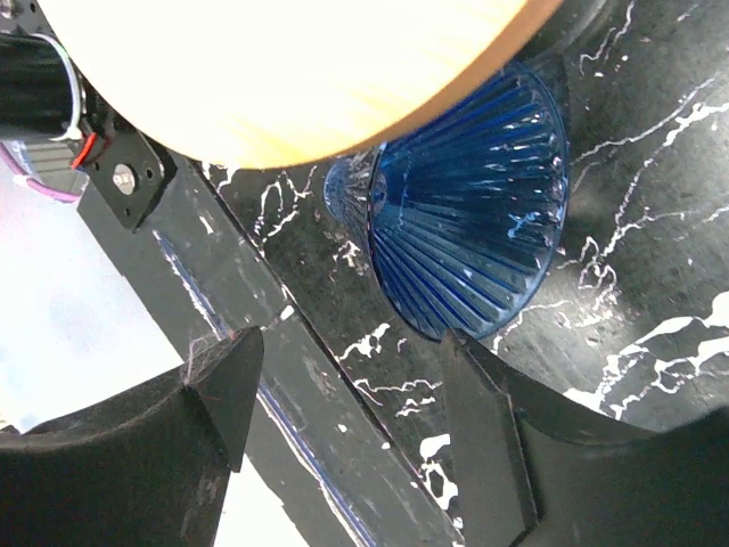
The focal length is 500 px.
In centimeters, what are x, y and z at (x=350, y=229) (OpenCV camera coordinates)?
(-0.7, -2.2, 25.0)

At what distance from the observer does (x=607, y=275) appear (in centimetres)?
19.1

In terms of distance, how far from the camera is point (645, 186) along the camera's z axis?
176mm

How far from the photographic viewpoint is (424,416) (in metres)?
0.258

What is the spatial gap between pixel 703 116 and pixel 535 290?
0.085 m

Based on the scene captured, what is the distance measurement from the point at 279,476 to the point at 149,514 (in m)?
0.286

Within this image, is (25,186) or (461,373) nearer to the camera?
(461,373)

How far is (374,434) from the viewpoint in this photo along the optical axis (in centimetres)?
28.4

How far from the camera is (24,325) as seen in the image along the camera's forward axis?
0.500 metres

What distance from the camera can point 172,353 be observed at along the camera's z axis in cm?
36.6

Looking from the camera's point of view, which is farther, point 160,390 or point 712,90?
point 712,90

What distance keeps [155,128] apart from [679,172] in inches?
6.60

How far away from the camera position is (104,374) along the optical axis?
0.436 meters

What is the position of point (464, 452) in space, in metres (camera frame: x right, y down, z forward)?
(0.022, 0.039, 0.106)

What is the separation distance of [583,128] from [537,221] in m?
0.039

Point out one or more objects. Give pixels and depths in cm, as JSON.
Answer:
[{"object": "blue dripper", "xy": [469, 215], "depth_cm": 21.4}]

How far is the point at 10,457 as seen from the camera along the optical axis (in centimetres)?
4.5

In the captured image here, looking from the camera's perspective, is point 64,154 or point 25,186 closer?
point 64,154
